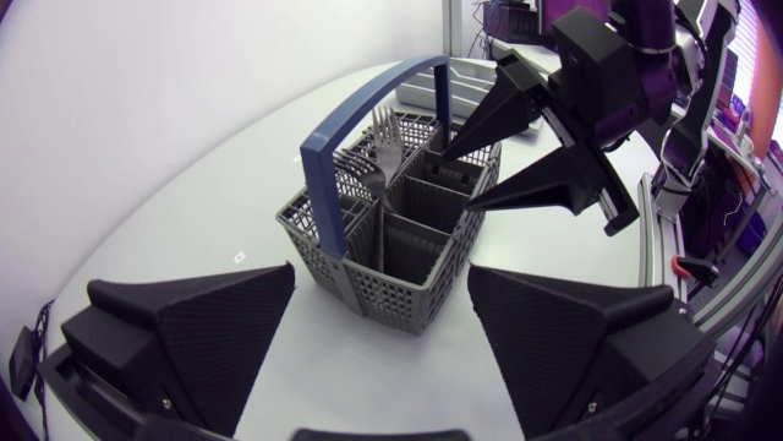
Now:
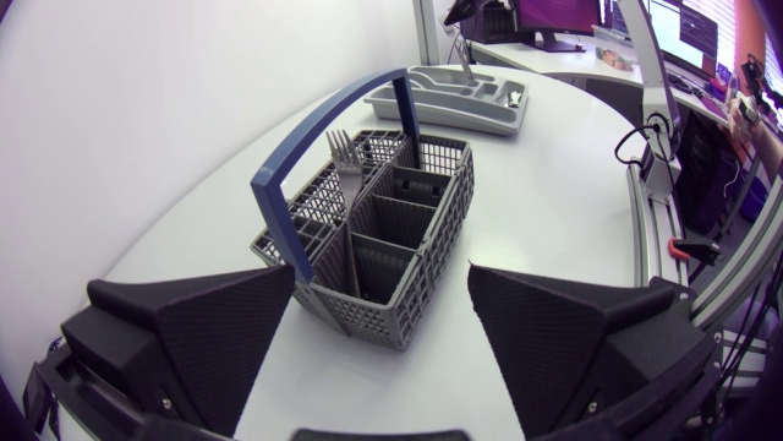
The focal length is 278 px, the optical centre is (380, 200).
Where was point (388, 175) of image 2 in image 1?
[420, 159]
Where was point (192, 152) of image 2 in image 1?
[207, 119]
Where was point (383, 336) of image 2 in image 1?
[403, 318]
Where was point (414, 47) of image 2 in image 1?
[437, 38]
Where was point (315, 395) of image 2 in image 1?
[325, 376]
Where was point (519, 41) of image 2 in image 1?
[540, 43]
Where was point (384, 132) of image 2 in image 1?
[416, 116]
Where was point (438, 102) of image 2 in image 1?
[462, 94]
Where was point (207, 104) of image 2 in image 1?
[227, 72]
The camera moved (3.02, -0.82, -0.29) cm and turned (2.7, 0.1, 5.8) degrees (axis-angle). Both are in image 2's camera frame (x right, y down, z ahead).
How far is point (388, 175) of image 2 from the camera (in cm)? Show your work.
Match in image 1: (420, 159)
Lens distortion: small
Corrected for the turn = (420, 159) rotated by (-2.7, -0.1, -5.8) degrees = (416, 169)
Parallax in x = 416 - 388 = 28 px
Pixels from centre = 416 - 380 = 36 px
Depth = (focal length * move right - pixels from centre * move ahead) / parallax = (278 * 3.02 - 36 * (-0.29)) / 28 = (839.56 - (-10.44)) / 28 = 850 / 28 = 30.4 cm
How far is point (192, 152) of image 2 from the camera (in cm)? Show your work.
Match in image 1: (207, 119)
Lens distortion: too large to triangulate
Estimated depth ~ 58.1 cm
